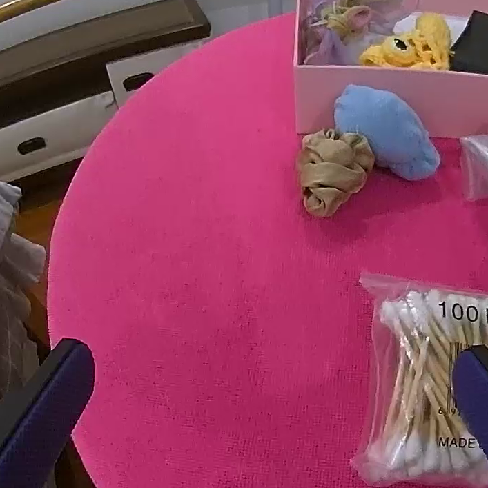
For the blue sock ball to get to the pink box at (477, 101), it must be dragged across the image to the right.
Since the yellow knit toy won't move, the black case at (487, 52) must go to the left in the image to meet it.
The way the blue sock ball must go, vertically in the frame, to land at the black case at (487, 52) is up.
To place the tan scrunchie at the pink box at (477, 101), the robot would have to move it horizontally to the right in the image.
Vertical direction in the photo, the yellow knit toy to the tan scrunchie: down.
